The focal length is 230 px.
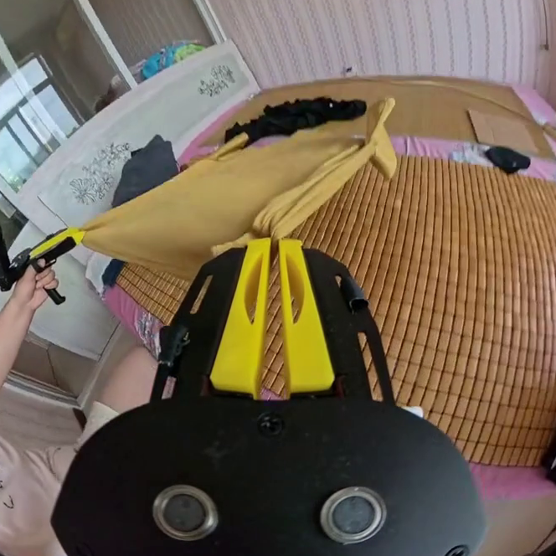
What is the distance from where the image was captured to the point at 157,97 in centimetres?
105.1

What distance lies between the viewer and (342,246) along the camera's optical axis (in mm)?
607

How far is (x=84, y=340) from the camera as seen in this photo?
1.291 meters

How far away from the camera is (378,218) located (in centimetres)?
60.8

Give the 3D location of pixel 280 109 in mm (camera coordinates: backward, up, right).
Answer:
(-1069, 914, 20)

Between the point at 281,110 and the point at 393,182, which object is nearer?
the point at 393,182

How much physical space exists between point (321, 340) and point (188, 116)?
171.1cm

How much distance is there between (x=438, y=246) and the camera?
50.6 centimetres

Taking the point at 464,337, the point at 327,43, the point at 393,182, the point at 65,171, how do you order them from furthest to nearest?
the point at 327,43
the point at 65,171
the point at 393,182
the point at 464,337

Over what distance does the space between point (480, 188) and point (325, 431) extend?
82.1cm

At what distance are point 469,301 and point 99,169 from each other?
63.05 inches

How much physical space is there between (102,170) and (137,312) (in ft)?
2.778

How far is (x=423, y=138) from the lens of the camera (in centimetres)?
70.3

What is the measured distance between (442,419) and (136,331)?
2.888 feet

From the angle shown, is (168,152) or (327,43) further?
(327,43)

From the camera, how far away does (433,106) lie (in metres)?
0.782

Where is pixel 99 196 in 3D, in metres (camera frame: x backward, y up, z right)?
(-0.988, 0.403, -0.965)

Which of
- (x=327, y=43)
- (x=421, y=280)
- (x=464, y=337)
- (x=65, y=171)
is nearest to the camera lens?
(x=464, y=337)

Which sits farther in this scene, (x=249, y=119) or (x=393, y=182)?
(x=249, y=119)

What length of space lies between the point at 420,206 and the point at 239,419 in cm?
70.6

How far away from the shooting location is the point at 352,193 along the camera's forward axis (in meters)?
0.685

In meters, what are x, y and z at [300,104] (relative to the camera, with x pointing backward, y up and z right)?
(-1.021, 0.911, 0.125)

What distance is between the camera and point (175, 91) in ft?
3.679
